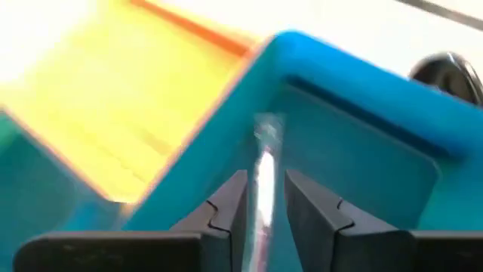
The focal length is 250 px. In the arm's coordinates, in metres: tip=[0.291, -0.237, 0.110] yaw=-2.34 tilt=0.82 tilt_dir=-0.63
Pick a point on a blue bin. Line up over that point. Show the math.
Blue bin: pixel (383, 139)
Where the gripper would land: (279, 212)
Error right in the picture ≈ 0.098 m
Error up in the picture ≈ 0.063 m
Picture right, in the arm's axes = (cos(yaw), sin(yaw)) = (cos(-2.34), sin(-2.34)) = (-0.696, -0.718)
Picture up, in the arm's axes = (-sin(yaw), cos(yaw)) = (0.718, -0.696)
Move = error right × picture right + error up × picture up = 0.098 × (-0.696, -0.718) + 0.063 × (0.718, -0.696) = (-0.023, -0.114) m
Goal = tip + move = (0.291, -0.237) + (-0.023, -0.114) = (0.268, -0.351) m
Distance to move = √((-0.023)² + (-0.114)²) = 0.116 m
Lined up before moving (within 0.02 m)? 0.116 ≥ 0.02, so no
